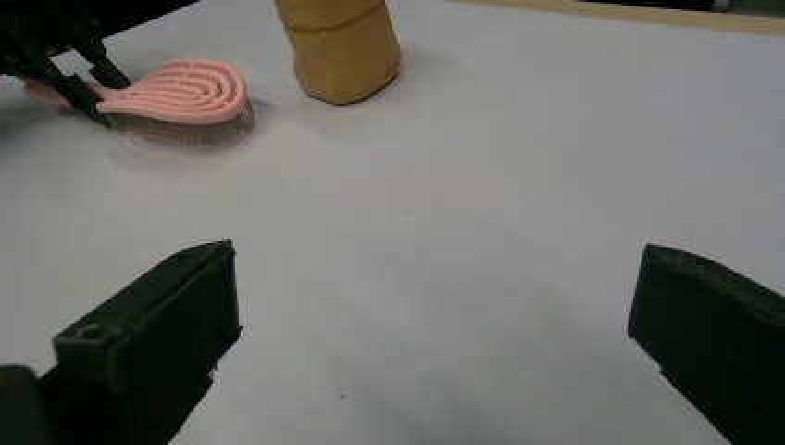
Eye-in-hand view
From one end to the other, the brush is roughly 11.3 centimetres.
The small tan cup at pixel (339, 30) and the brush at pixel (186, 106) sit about 11.8 centimetres from each other.
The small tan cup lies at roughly 26.9 centimetres from the camera.
